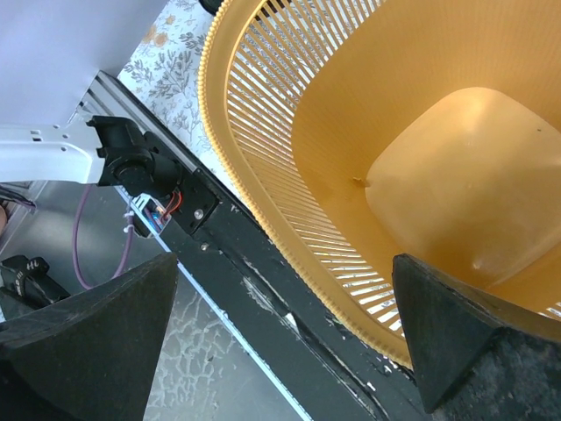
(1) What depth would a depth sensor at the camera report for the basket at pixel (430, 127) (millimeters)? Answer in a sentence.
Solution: I'd say 447 mm.
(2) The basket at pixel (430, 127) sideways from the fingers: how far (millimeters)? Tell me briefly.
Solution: Estimate: 172 mm to the right.
